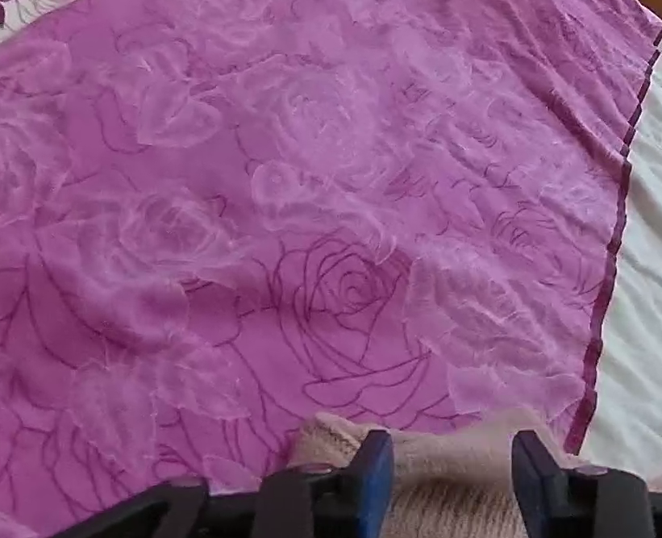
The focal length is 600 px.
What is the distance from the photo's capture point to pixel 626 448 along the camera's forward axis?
0.264 metres

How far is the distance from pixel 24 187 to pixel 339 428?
0.596 ft

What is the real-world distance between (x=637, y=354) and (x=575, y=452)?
0.345ft

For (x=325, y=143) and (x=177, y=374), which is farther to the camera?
(x=325, y=143)

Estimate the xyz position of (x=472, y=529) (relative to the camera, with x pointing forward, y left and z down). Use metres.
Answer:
(0.193, -0.047, 0.092)

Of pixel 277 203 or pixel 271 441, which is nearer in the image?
pixel 271 441

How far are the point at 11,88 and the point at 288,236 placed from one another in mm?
191

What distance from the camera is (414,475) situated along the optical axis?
0.659 ft

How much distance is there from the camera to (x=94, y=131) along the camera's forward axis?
0.974ft

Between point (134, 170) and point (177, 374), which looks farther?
point (134, 170)

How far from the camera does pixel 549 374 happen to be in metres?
0.285

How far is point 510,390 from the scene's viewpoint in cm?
27.3

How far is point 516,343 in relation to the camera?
11.47 inches

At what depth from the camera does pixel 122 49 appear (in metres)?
0.356

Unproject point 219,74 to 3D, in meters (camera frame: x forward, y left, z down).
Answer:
(0.373, 0.076, -0.125)

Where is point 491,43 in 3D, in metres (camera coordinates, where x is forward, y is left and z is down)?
(0.608, -0.167, -0.249)

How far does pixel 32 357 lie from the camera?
0.653 feet

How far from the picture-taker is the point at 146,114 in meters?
0.321

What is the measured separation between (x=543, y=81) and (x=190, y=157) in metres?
0.419

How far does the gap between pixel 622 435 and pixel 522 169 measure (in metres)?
0.234

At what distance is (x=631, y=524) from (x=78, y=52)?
0.380m

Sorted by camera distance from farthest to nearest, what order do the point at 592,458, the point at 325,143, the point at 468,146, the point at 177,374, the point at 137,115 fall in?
1. the point at 468,146
2. the point at 325,143
3. the point at 137,115
4. the point at 592,458
5. the point at 177,374

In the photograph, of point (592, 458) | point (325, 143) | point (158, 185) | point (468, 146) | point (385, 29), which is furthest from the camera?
point (385, 29)
